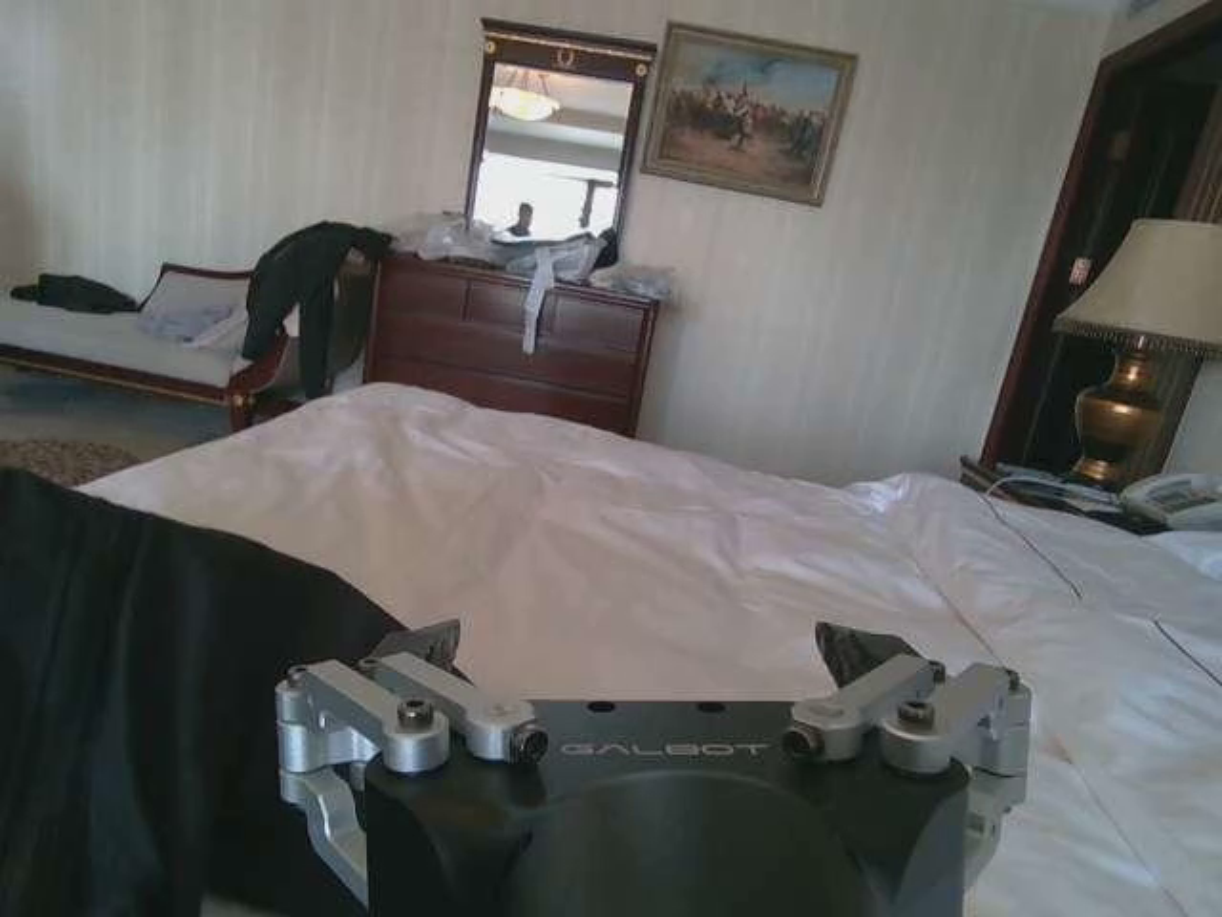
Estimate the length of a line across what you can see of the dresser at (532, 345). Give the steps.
Actual span ≈ 114.3 cm
Opposite edges: (375, 313), (646, 369)
Apparent span = √((646 − 375)² + (369 − 313)²) = 277 px
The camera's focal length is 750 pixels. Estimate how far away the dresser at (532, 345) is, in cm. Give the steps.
Depth = focal length × actual span / apparent span = 750 × 114.3 / 277 = 309.5 cm
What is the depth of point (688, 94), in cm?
321.7
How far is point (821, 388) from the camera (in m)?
3.455
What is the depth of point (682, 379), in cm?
350.5
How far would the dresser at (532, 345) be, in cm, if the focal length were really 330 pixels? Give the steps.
Depth = focal length × actual span / apparent span = 330 × 114.3 / 277 = 136.2 cm
